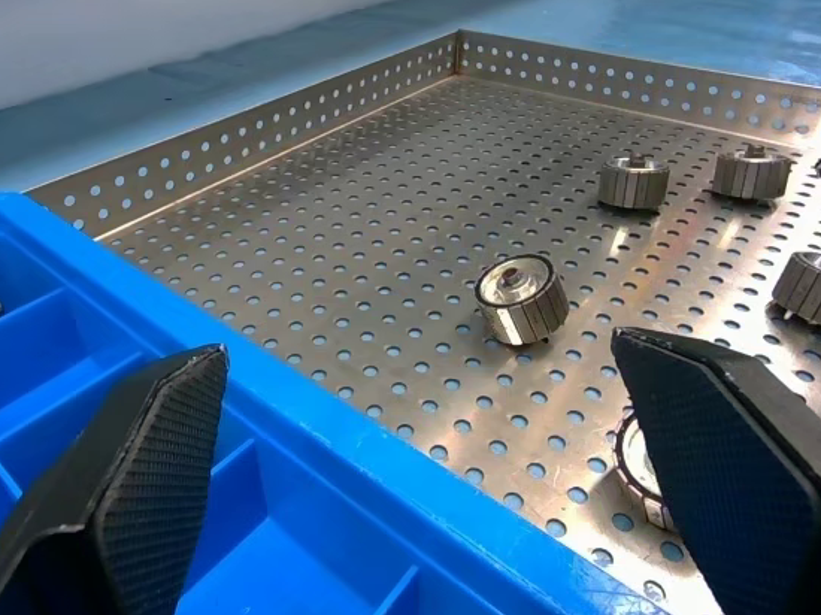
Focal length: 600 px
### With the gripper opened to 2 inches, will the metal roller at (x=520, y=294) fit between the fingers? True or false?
true

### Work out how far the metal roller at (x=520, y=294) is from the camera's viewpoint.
10.5 inches

